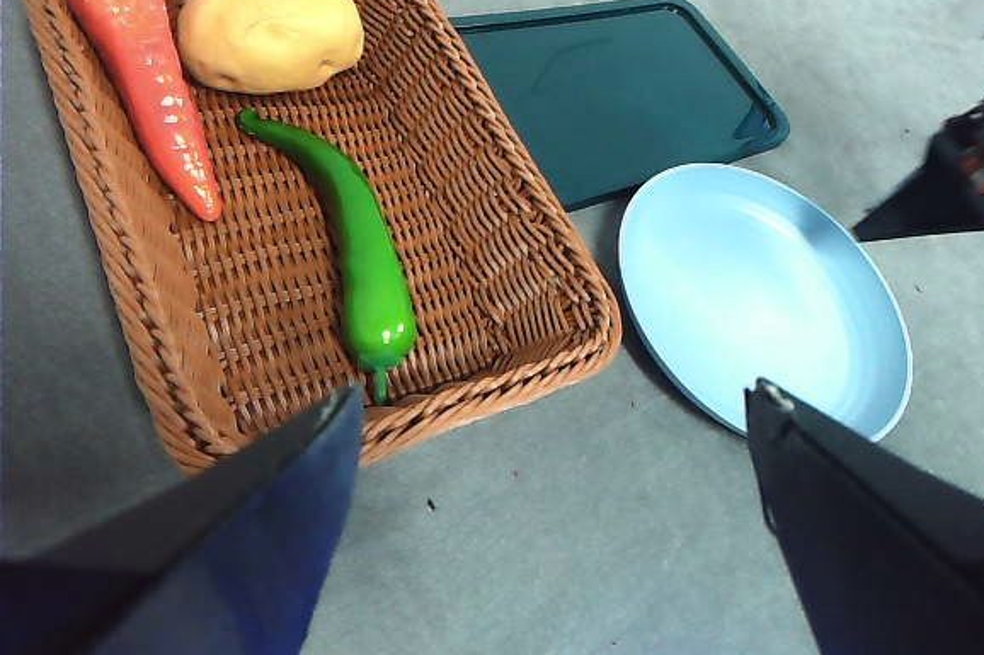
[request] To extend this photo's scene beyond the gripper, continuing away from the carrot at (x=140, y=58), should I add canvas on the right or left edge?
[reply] right
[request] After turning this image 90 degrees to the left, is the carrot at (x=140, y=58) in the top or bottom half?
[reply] bottom
